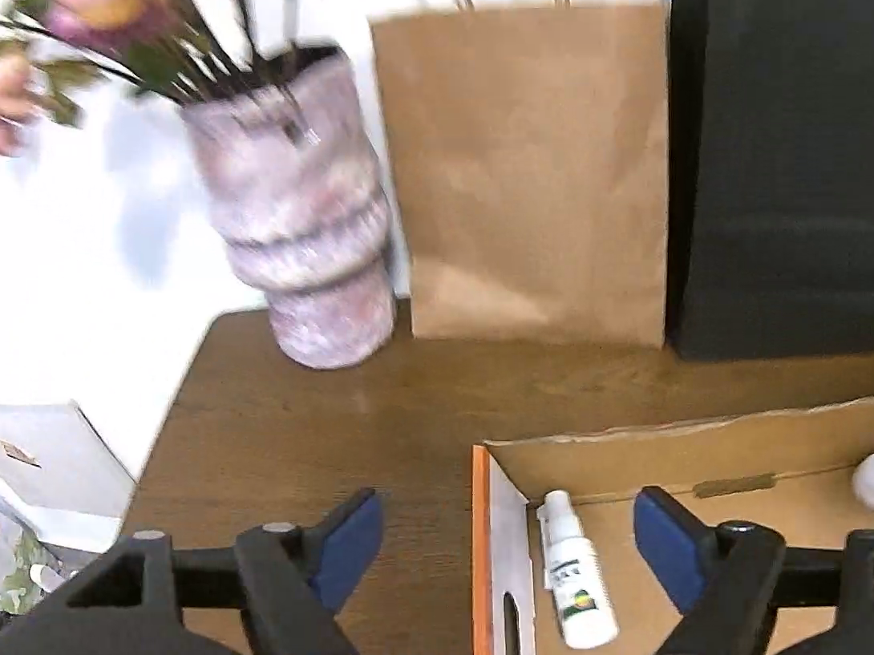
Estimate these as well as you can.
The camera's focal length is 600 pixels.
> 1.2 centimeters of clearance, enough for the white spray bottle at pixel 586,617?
No.
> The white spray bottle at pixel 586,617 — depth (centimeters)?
29.4 centimeters.
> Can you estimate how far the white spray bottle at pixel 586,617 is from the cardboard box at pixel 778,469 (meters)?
0.170 meters.
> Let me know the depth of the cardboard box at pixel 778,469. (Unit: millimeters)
370 millimeters.
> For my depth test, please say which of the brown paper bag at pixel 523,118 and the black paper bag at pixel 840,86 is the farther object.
The brown paper bag.
